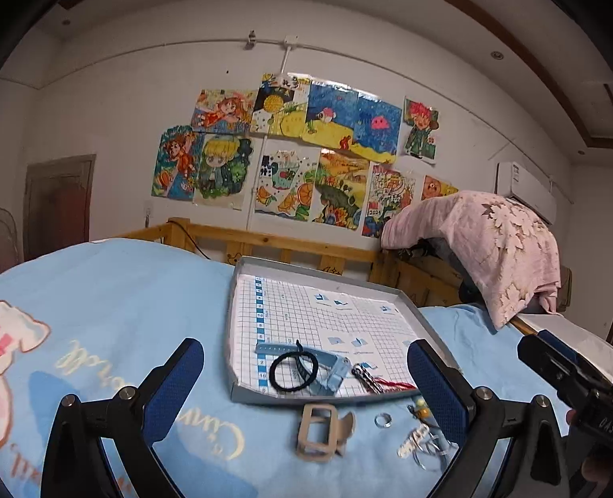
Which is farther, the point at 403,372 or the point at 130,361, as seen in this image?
the point at 403,372

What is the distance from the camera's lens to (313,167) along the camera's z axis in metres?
1.132

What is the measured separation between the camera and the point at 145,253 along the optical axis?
0.337 metres

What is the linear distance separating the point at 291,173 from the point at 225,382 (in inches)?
40.65

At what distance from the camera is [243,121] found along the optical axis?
1045 mm

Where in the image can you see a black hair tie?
(293,370)

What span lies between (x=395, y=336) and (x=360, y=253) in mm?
832

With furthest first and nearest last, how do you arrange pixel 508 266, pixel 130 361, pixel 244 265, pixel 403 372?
pixel 508 266 → pixel 244 265 → pixel 403 372 → pixel 130 361

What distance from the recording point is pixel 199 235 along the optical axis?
3.541 feet

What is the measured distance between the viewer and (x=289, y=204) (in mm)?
1154

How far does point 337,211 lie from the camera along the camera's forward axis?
1.187 m

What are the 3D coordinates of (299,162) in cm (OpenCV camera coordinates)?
(-3.1, -41.3, 111.9)

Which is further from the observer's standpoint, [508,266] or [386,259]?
[386,259]

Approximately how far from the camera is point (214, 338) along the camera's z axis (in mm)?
263

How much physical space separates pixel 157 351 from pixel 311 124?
114.7 cm

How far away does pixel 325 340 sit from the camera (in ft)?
1.092

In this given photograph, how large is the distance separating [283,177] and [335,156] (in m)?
0.270

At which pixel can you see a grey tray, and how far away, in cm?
(246, 396), 19.8 cm

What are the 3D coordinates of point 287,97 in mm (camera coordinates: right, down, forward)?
(-90, -751, 1046)
